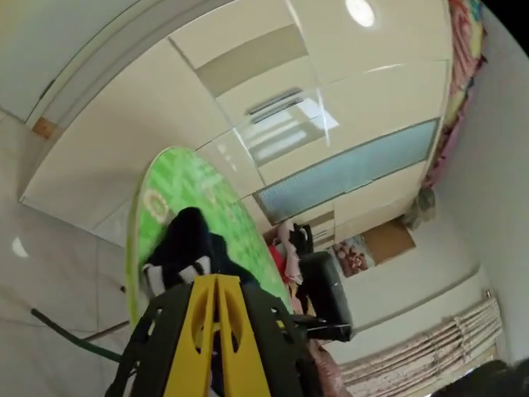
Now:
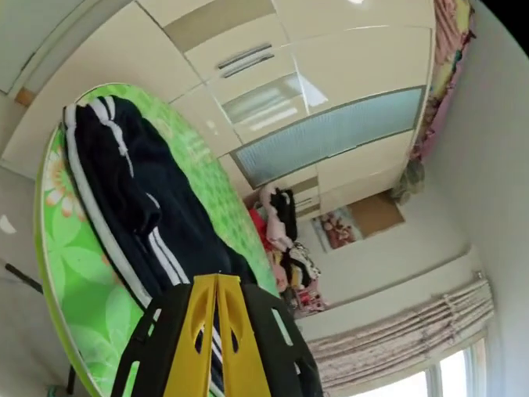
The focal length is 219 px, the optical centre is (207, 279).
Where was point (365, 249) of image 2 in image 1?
[377, 276]
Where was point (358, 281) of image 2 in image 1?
[371, 308]
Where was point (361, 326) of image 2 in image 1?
[375, 353]
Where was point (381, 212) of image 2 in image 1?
[393, 239]
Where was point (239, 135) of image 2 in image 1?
[263, 176]
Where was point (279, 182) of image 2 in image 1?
[297, 218]
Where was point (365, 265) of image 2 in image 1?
[377, 292]
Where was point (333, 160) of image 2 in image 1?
[349, 195]
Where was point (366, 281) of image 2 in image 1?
[379, 308]
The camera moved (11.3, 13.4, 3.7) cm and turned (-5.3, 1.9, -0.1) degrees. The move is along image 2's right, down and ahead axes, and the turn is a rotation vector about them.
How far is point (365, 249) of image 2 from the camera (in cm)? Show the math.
Same point in image 1: (377, 276)
Lens distortion: too large to triangulate
Depth: about 240.7 cm
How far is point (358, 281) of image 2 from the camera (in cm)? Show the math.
Same point in image 1: (371, 308)
Lens distortion: too large to triangulate
Depth: about 238.7 cm
